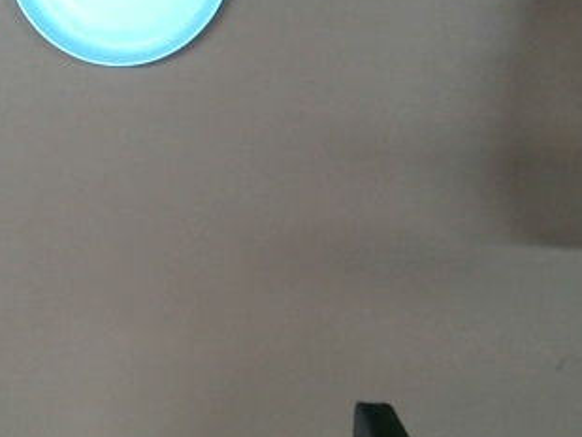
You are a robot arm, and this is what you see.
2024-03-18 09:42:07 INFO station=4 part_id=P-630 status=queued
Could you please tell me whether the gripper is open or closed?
I'm afraid I can't tell, because only a small dark tip that may belong to the gripper shows at the bottom edge.
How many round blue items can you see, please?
There is one, and it is partly cut off by the frame.
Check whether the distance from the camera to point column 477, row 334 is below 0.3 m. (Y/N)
N
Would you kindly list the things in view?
In view are part of a light blue plate or dish, a plain grey-brown surface with shadows on it, and a small black tip at the bottom edge.
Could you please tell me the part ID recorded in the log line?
The part ID recorded is P-630.
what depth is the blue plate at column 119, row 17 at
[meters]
0.582 m
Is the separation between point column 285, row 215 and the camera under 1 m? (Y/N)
Y
